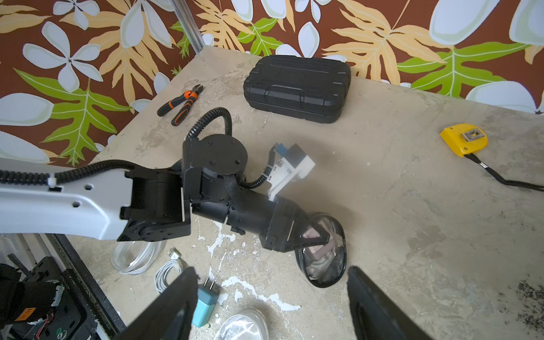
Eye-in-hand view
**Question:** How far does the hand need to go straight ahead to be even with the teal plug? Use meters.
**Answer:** 0.136 m

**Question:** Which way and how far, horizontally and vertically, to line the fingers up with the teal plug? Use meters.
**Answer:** 0.106 m left / 0.229 m down

